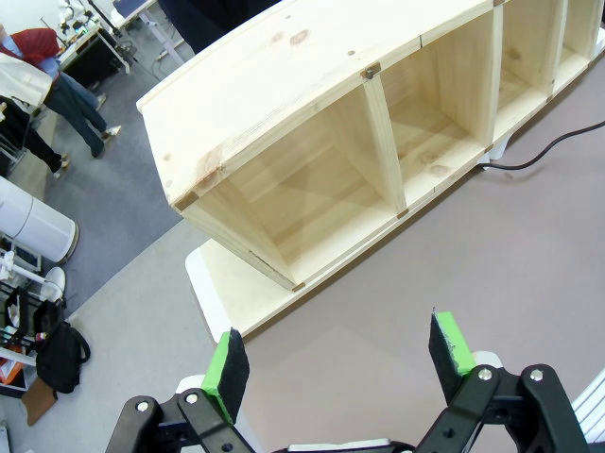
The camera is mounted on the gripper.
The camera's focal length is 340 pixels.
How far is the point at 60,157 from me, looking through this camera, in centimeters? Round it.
From where the picture was taken, the point at 60,157 is about 293 cm away.
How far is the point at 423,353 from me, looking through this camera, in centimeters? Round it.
From where the picture was taken, the point at 423,353 is about 46 cm away.
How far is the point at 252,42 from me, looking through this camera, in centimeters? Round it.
From where the picture was taken, the point at 252,42 is about 33 cm away.
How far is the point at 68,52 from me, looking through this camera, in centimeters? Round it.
From where the picture was taken, the point at 68,52 is about 283 cm away.
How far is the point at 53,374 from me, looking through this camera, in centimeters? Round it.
From where the picture was taken, the point at 53,374 is about 171 cm away.
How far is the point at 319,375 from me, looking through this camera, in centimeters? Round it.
From where the picture was taken, the point at 319,375 is about 50 cm away.
